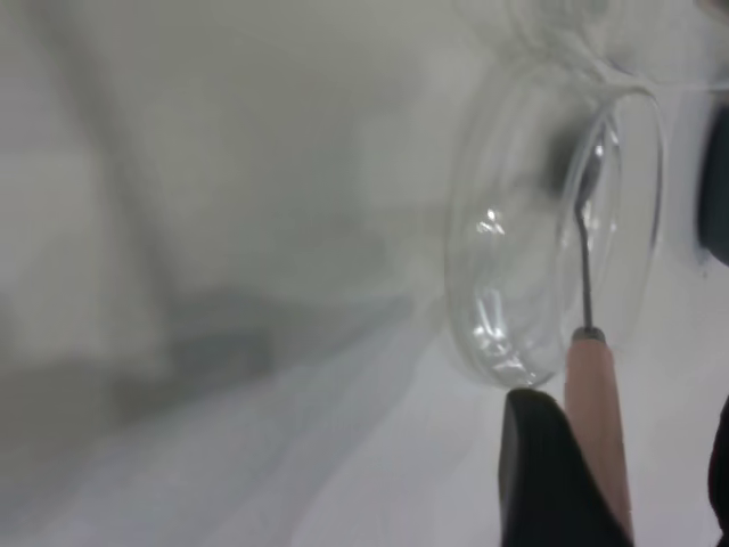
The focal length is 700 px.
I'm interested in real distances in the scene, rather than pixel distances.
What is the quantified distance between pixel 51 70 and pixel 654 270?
0.278 metres

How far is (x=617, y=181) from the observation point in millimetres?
252

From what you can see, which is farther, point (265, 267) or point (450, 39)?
point (450, 39)

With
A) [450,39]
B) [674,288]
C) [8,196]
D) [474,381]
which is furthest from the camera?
[674,288]

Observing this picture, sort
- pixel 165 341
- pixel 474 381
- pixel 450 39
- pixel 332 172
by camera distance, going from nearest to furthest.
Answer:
pixel 165 341, pixel 332 172, pixel 450 39, pixel 474 381

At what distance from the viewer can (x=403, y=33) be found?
5.49 inches

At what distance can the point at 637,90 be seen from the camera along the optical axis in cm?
25.1

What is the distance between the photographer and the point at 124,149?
0.096 meters

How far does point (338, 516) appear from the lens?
152 millimetres

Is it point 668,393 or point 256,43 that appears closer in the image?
point 256,43

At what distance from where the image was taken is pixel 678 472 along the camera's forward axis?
422mm

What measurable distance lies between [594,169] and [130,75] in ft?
0.563

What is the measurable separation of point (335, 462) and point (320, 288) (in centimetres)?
3.9

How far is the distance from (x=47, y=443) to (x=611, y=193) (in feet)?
0.678

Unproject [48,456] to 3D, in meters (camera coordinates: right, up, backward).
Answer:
(-0.044, -0.024, -0.095)

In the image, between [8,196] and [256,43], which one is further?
[256,43]

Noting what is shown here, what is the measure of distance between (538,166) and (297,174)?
3.77 inches

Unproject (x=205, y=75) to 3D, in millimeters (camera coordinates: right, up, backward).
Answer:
(-25, 31, -104)

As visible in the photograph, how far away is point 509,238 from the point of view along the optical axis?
0.627 ft

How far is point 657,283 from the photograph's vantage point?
0.317m

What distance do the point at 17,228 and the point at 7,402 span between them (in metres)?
0.022

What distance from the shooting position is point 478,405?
0.647 ft

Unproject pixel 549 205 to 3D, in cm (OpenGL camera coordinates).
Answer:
(5.3, 2.3, -20.8)
